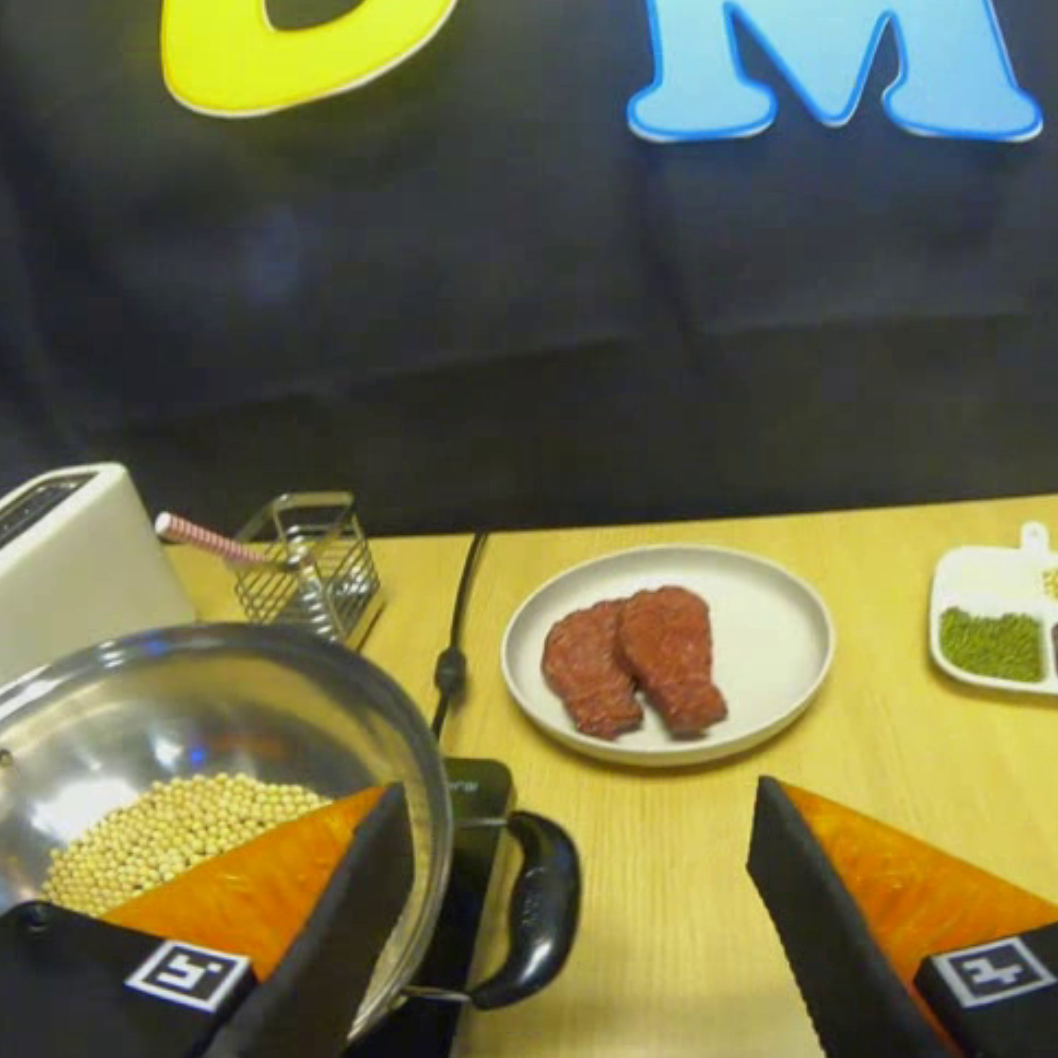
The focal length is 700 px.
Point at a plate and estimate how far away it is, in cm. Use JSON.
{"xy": [777, 639], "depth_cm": 44.0}
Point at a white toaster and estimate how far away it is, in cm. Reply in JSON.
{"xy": [46, 580], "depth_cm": 35.1}
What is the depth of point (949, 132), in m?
0.440
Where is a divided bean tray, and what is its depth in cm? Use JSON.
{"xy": [989, 580], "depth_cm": 44.2}
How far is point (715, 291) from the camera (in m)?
0.538
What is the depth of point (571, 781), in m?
0.364
